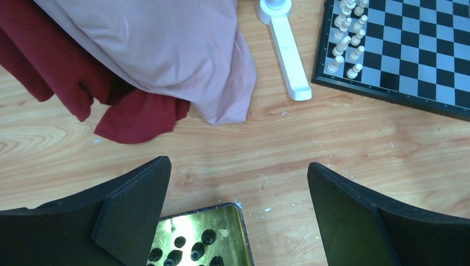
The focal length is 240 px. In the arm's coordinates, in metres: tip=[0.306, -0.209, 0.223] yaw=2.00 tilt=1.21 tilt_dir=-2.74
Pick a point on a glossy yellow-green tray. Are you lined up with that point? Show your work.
Glossy yellow-green tray: at (201, 238)
Where the gripper would land if lowered vertically: (230, 196)
Gap right in the picture: about -0.037 m
Gap up in the picture: about -0.057 m
Picture right, in the arm's axes = (cos(yaw), sin(yaw)) = (cos(2.00), sin(2.00)) = (-0.416, 0.909)
Picture up, in the arm's axes = (-sin(yaw), cos(yaw)) = (-0.909, -0.416)
Move = gap right * picture right + gap up * picture up = -0.037 * (-0.416, 0.909) + (-0.057) * (-0.909, -0.416) = (0.067, -0.010) m
Goal = tip + move = (0.306, -0.209) + (0.067, -0.010) = (0.373, -0.219) m
Distance to move = sqrt(0.067^2 + (-0.010)^2) = 0.068 m
Lined up (within 0.02 m)? 0.068 >= 0.02, so no
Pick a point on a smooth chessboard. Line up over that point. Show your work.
Smooth chessboard: at (413, 75)
Where the gripper would land if lowered vertically: (230, 196)
Gap right in the picture: about 0.305 m
Gap up in the picture: about 0.203 m
Picture right, in the arm's axes = (cos(yaw), sin(yaw)) = (cos(2.00), sin(2.00)) = (-0.416, 0.909)
Picture up, in the arm's axes = (-sin(yaw), cos(yaw)) = (-0.909, -0.416)
Move = gap right * picture right + gap up * picture up = 0.305 * (-0.416, 0.909) + 0.203 * (-0.909, -0.416) = (-0.311, 0.193) m
Goal = tip + move = (0.306, -0.209) + (-0.311, 0.193) = (-0.005, -0.016) m
Distance to move = sqrt((-0.311)^2 + 0.193^2) = 0.366 m
Lined up before moving (within 0.02 m)? 0.366 >= 0.02, so no
